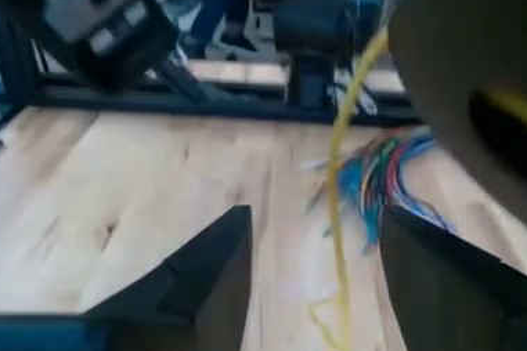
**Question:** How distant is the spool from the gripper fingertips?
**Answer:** About 6.4 cm straight-line.

